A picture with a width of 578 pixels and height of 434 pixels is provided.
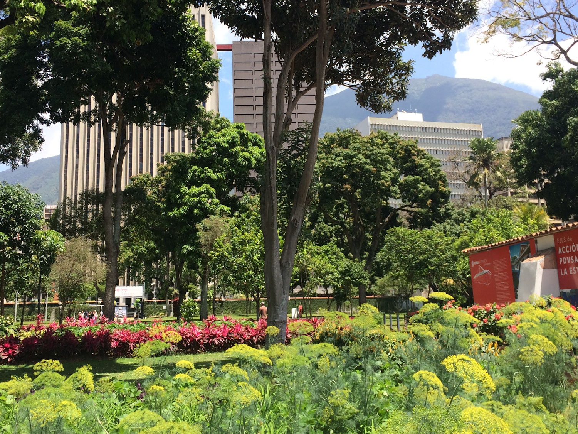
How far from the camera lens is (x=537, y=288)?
1270 cm

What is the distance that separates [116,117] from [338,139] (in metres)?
17.8

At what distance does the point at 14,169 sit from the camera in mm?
26193

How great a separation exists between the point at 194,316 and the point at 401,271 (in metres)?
14.3

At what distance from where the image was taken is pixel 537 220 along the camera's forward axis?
1049 inches

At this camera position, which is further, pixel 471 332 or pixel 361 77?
pixel 361 77

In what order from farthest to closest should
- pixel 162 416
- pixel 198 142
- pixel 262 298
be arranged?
1. pixel 262 298
2. pixel 198 142
3. pixel 162 416

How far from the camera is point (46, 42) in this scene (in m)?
17.4

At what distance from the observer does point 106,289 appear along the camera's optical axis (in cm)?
1746

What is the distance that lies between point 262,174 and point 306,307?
31.2m

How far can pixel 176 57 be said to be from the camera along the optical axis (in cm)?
1538

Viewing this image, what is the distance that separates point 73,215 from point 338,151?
17355 millimetres

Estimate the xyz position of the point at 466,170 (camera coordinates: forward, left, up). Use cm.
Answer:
(4560, -1656, 436)

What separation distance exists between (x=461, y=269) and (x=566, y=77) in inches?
475

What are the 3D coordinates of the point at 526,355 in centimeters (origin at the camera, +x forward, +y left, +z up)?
(399, -194, -113)

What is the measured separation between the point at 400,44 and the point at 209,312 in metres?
35.2

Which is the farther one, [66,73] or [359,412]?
[66,73]

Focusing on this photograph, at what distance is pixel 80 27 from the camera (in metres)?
16.0

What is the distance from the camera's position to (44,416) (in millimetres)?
2895

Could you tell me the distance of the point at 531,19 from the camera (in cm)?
2221

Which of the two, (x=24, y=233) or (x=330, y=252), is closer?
(x=24, y=233)

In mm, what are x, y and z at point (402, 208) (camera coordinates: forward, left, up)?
(34154, -7968, 567)

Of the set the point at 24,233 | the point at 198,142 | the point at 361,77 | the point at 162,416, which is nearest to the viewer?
the point at 162,416
